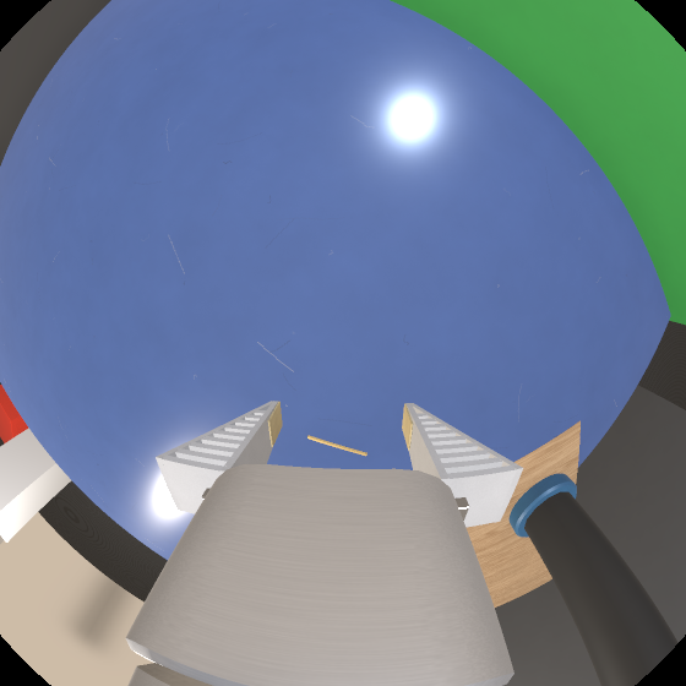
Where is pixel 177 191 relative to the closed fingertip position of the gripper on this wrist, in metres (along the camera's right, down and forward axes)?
(-0.128, -0.160, 0.009)

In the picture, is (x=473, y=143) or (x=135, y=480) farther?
(x=135, y=480)

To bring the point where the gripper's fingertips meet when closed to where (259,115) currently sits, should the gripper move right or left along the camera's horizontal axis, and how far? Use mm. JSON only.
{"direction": "left", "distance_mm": 62}

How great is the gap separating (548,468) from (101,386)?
47.8 centimetres

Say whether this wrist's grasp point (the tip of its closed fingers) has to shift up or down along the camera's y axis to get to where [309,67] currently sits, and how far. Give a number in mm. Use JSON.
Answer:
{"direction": "up", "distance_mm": 258}

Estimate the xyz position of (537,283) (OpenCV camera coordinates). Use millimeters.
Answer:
(153, -47, 181)

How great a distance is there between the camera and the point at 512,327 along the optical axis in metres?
0.19

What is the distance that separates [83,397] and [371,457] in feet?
1.04

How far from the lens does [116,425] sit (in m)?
0.22

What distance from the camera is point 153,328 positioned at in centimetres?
19.5

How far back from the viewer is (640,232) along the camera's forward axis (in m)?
0.16

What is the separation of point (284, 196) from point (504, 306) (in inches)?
6.99

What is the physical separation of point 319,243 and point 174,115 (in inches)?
7.11

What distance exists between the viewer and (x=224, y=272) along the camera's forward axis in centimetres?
18.4

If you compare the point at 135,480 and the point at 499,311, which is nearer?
the point at 499,311

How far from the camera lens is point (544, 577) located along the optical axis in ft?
0.97

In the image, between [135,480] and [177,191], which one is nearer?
[177,191]

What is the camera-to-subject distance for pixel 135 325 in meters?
0.19

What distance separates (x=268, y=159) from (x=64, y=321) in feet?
0.89

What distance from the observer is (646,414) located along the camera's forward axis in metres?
0.34

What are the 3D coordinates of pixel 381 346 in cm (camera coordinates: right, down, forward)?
(2.7, 0.2, 19.5)

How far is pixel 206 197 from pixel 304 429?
19.3 cm

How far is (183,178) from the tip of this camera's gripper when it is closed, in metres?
0.21

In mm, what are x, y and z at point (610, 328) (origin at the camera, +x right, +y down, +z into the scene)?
(265, -14, 187)

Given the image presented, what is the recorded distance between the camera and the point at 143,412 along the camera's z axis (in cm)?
21.4
